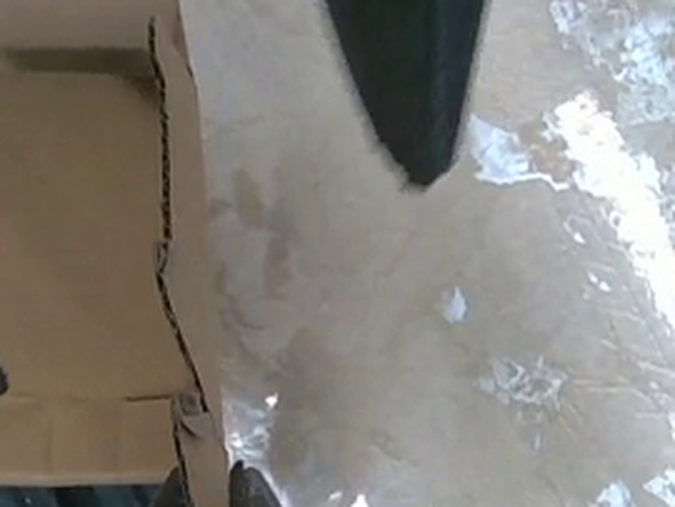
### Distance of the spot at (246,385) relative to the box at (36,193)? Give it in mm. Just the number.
130

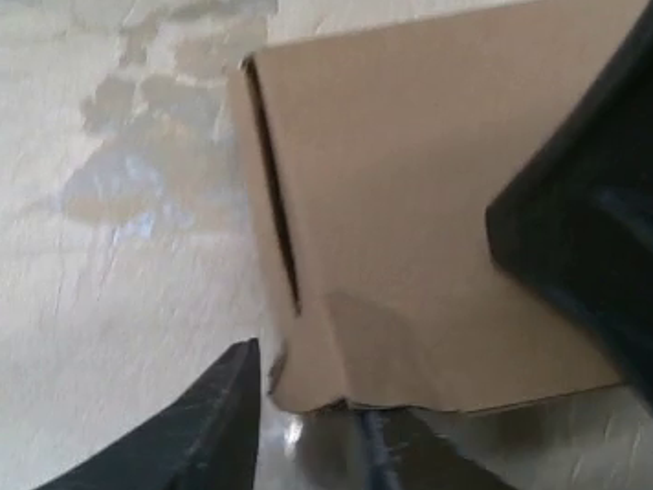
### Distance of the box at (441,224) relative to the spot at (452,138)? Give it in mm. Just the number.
21

